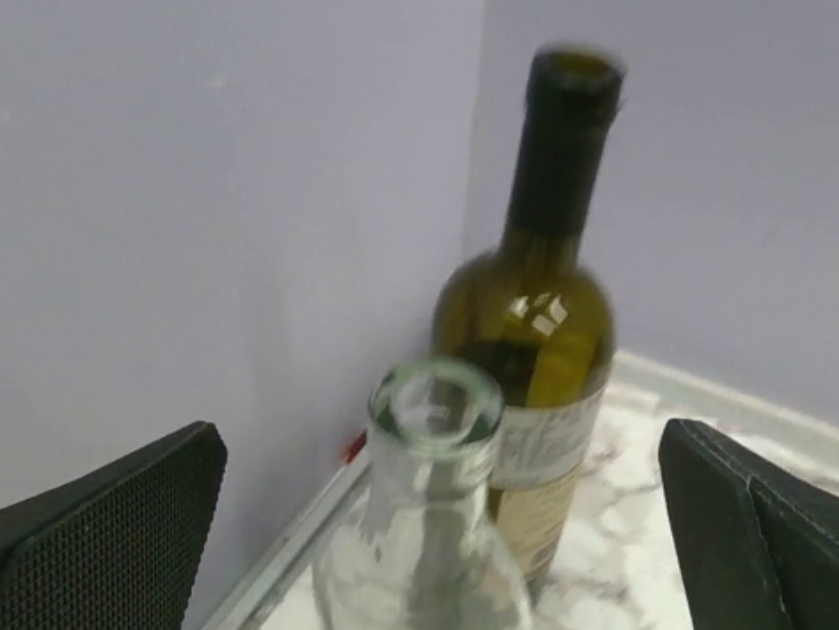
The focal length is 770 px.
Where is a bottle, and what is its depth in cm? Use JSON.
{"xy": [524, 323], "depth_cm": 27.6}
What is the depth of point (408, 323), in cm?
54.8
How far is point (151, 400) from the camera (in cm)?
31.7
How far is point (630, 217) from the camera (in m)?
0.525
